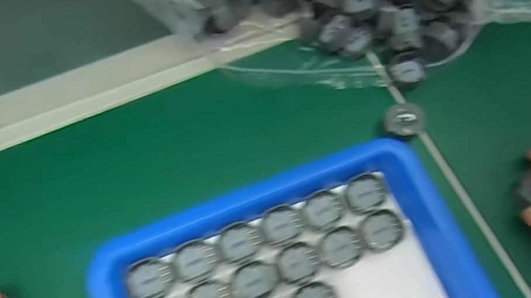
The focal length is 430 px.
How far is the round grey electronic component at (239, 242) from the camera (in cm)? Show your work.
Edges: (217, 242), (260, 242)
Actual span ≈ 2.7 cm
Apparent span = 260 − 217 = 43 px
Depth = focal length × actual span ÷ apparent span = 430 × 2.7 ÷ 43 = 27.0 cm
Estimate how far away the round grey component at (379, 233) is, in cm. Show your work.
Edges: (363, 240), (401, 223)
Actual span ≈ 2.7 cm
Apparent span = √((401 − 363)² + (240 − 223)²) = 42 px
Depth = focal length × actual span ÷ apparent span = 430 × 2.7 ÷ 42 = 27.6 cm
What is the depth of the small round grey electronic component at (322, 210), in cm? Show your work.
Edges: (305, 219), (340, 202)
Actual span ≈ 2.5 cm
Apparent span = √((340 − 305)² + (219 − 202)²) = 39 px
Depth = focal length × actual span ÷ apparent span = 430 × 2.5 ÷ 39 = 27.6 cm
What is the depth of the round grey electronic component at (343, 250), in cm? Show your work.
Edges: (319, 247), (361, 247)
Actual span ≈ 2.7 cm
Apparent span = 361 − 319 = 42 px
Depth = focal length × actual span ÷ apparent span = 430 × 2.7 ÷ 42 = 27.6 cm
